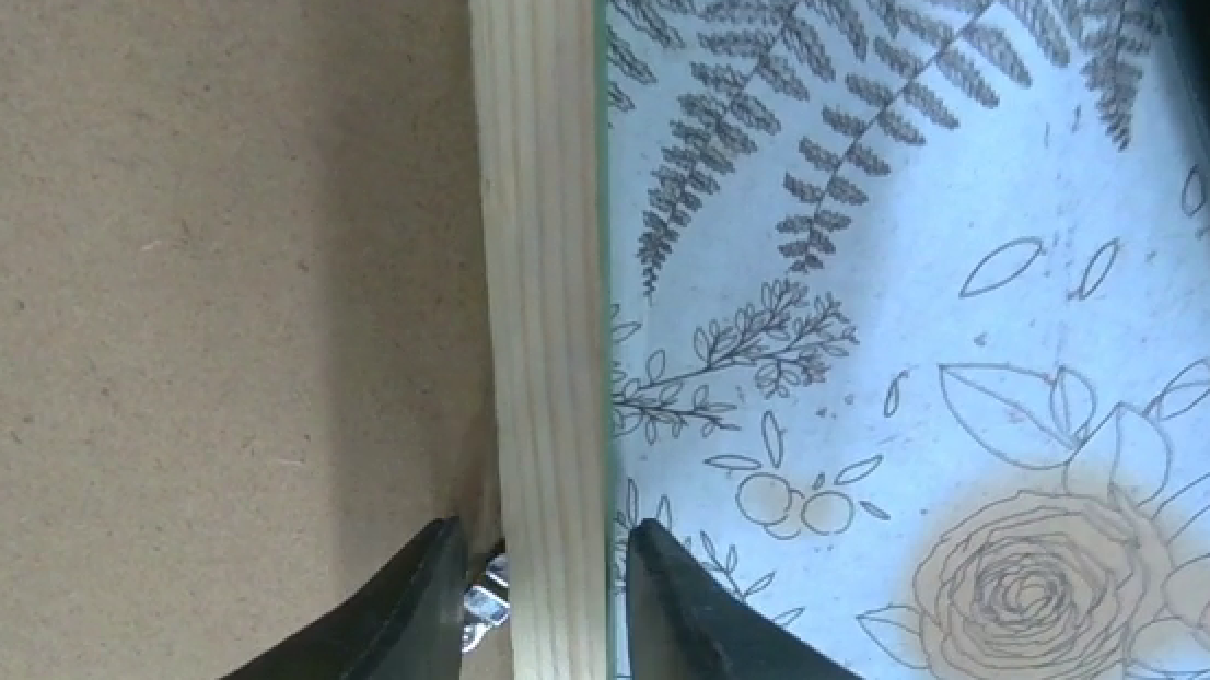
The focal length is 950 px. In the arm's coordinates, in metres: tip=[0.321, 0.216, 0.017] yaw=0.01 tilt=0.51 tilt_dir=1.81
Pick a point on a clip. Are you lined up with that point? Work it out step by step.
Clip: at (486, 600)
Going straight down, the gripper lands at: (541, 540)
Offset right in the picture ≈ -0.009 m
Offset up in the picture ≈ -0.011 m
Picture right, in the arm's axes = (cos(yaw), sin(yaw)) = (cos(0.01), sin(0.01)) = (1.000, 0.010)
Picture up, in the arm's axes = (-sin(yaw), cos(yaw)) = (-0.010, 1.000)
Move = offset right * picture right + offset up * picture up = -0.009 * (1.000, 0.010) + (-0.011) * (-0.010, 1.000) = (-0.009, -0.011) m
Goal = tip + move = (0.321, 0.216) + (-0.009, -0.011) = (0.312, 0.205) m
Length of the move = sqrt((-0.009)^2 + (-0.011)^2) = 0.014 m
Lined up (within 0.02 m)? 0.014 < 0.02, so yes
